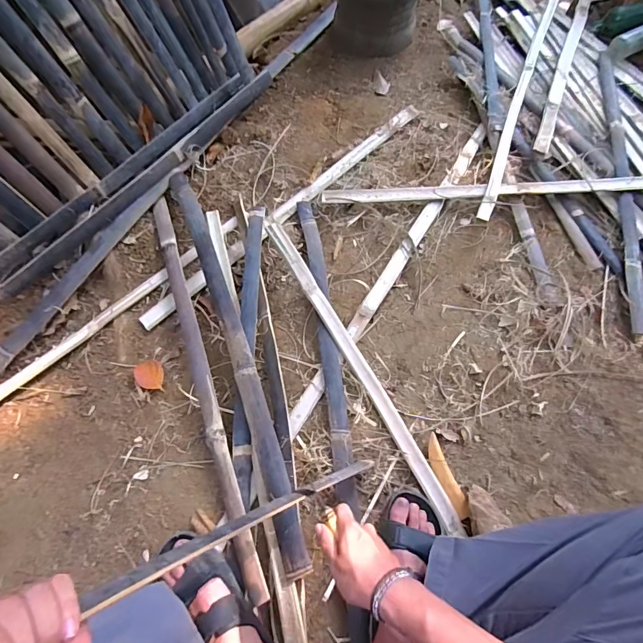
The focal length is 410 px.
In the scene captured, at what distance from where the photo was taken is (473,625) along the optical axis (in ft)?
1.216

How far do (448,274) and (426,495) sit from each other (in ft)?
1.515

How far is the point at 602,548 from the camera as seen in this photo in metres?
0.414

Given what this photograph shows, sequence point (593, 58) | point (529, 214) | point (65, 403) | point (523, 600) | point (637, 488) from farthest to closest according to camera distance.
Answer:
point (593, 58)
point (529, 214)
point (65, 403)
point (637, 488)
point (523, 600)

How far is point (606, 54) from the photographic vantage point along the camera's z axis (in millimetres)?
1122

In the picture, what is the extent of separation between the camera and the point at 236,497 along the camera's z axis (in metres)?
0.682

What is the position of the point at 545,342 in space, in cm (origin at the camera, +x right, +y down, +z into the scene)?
(46.3, 4.5, 80.9)

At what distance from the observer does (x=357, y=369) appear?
769mm

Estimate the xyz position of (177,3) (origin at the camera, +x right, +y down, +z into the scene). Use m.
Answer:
(-0.334, -0.745, 0.986)

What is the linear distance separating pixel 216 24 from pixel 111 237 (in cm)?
56.8

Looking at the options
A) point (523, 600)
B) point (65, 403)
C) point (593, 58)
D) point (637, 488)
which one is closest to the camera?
point (523, 600)

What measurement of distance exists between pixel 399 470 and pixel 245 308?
42.5 centimetres

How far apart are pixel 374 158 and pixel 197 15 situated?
0.545 meters

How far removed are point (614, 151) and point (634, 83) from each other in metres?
0.286

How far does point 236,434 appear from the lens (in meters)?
0.731

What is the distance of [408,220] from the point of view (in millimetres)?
937

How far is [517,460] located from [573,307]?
1.064 feet

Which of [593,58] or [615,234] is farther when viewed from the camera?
[593,58]

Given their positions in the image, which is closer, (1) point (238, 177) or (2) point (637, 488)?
(2) point (637, 488)

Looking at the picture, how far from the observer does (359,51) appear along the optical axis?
1223mm

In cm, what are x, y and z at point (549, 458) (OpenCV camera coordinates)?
(41.4, 24.9, 70.7)

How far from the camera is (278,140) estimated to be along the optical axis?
3.533 feet

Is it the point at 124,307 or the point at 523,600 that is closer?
the point at 523,600
